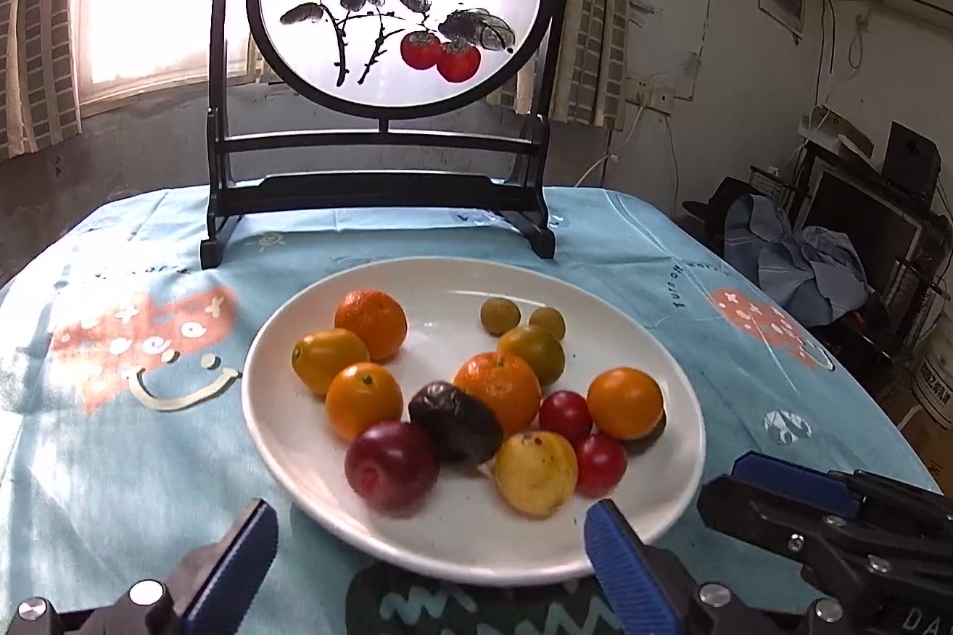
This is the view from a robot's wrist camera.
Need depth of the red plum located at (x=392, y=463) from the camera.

17.5 cm

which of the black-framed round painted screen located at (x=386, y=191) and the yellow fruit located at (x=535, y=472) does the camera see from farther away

the black-framed round painted screen

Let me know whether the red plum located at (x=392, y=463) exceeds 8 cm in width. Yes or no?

no

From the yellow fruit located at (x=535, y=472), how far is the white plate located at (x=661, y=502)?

6.8 cm

